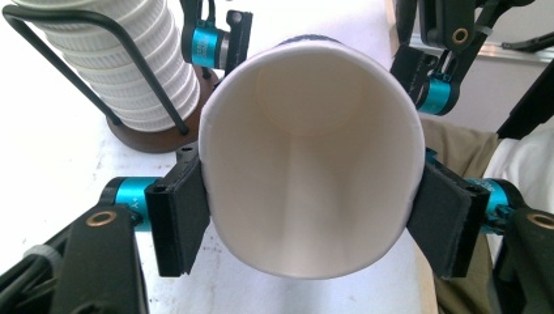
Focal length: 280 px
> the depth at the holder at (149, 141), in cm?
It's 24.2cm away.
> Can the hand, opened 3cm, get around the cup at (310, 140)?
no
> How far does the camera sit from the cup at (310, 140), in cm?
It's about 14.2cm away.
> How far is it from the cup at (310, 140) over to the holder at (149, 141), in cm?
About 16.1cm.
